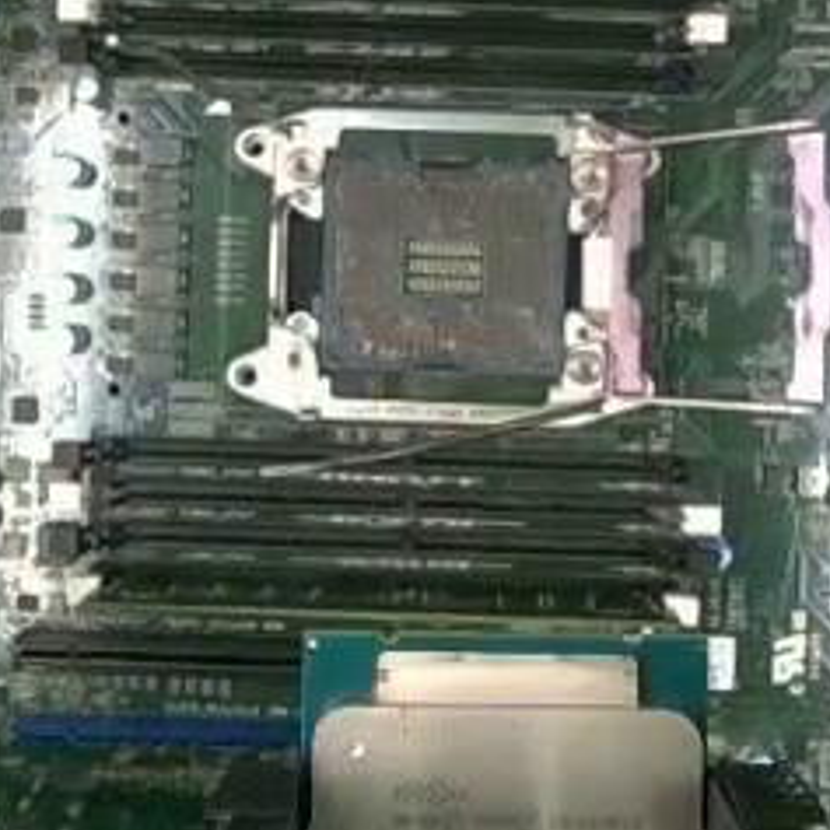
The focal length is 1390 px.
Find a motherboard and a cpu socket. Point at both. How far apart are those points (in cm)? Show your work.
Motherboard: at (253, 271), depth ≈ 34.1 cm
Cpu socket: at (453, 250), depth ≈ 33.9 cm
Difference in the image plane ≈ 4.9 cm
Depth difference = 34.1 - 33.9 = 0.2 cm
Distance = √(difference in the image plane² + depth difference²) = √(4.9² + 0.2²) = 4.9 cm
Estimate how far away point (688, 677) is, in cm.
15.4
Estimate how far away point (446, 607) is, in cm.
33.8
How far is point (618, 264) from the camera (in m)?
0.33
